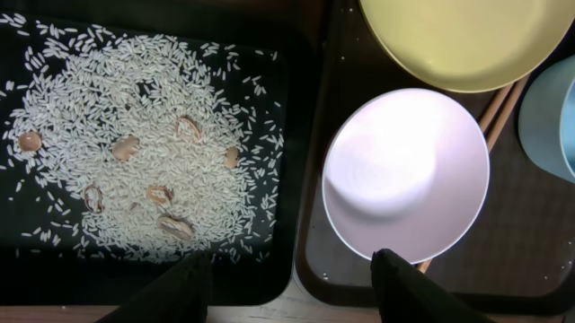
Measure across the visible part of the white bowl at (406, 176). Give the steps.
Real size ≈ 11.3 cm
Edges: (325, 167), (487, 183)
Apparent size = sqrt((487 - 325)^2 + (183 - 167)^2) = 163 px
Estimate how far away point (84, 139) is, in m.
0.20
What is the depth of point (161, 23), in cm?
18.6
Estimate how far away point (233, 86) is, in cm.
21.0
